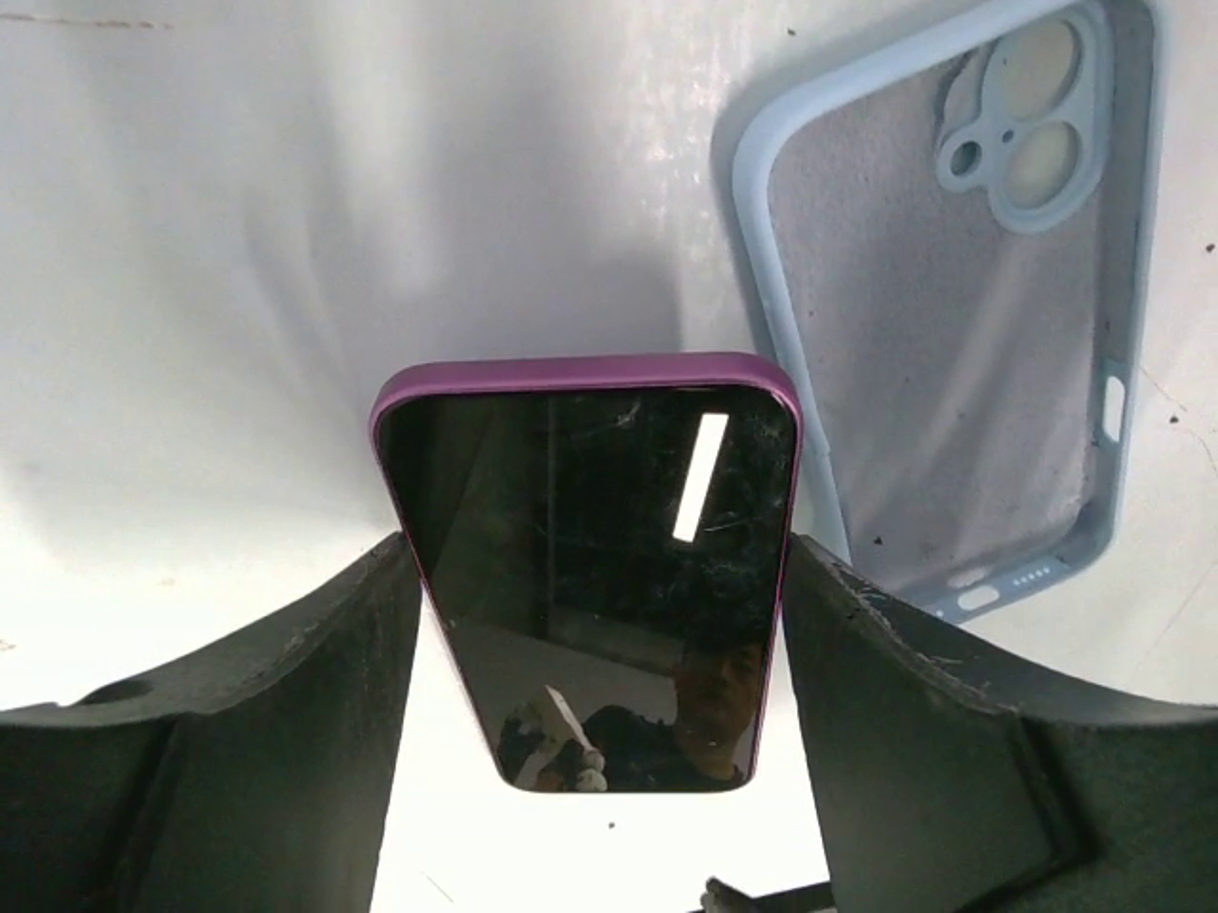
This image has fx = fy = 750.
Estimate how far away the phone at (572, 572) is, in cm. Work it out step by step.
True size ≈ 6.7 cm
Opposite edges: (421, 572), (781, 572)
Apparent size = 781 - 421 = 360 px
Depth = focal length · true size / apparent size = 750 · 6.7 / 360 = 14.0 cm
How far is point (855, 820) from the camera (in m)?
0.11
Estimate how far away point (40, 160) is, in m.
0.11
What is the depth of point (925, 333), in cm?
16.0
